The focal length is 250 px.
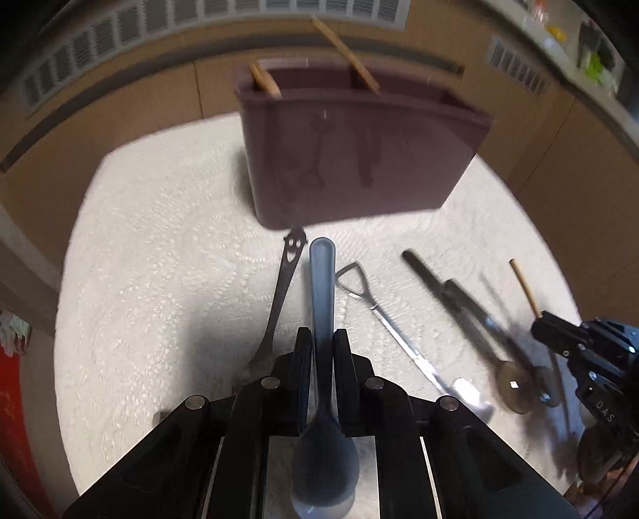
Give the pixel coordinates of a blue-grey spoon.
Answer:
(322, 288)

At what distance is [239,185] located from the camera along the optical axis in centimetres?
20.4

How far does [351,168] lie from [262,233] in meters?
0.080

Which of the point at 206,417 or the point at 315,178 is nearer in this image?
the point at 206,417

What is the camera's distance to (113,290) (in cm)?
14.0

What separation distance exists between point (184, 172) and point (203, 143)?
5.8 cm

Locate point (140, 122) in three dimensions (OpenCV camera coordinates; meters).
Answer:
(-0.256, -0.209, 0.231)

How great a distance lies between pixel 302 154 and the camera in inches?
4.99

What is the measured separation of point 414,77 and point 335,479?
0.931 ft

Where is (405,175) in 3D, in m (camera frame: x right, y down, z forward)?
(0.062, -0.069, 0.163)

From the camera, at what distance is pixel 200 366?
127 millimetres

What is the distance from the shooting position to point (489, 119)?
0.131 m

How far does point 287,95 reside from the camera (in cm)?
9.2

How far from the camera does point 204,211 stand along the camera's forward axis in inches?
7.26

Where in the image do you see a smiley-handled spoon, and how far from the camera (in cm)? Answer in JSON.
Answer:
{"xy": [286, 280], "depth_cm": 16.1}

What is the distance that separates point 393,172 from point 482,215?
145 mm

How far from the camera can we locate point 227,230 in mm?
177

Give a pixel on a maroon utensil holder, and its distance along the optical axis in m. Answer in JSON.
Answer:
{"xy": [360, 160], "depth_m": 0.141}

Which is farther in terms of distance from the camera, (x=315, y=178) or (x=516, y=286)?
(x=516, y=286)

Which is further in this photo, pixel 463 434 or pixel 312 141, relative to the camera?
pixel 312 141
